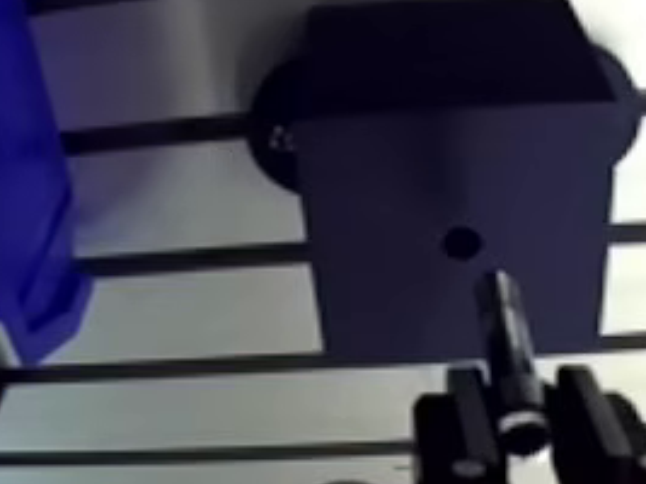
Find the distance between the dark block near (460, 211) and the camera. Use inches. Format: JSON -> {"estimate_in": 8.6}
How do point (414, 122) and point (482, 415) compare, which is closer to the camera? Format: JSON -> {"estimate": "point (482, 415)"}
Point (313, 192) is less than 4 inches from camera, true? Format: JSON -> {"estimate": false}
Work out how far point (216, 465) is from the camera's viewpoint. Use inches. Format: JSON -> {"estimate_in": 15.0}
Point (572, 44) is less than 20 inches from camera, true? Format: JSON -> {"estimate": true}
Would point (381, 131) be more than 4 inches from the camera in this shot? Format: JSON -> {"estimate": true}
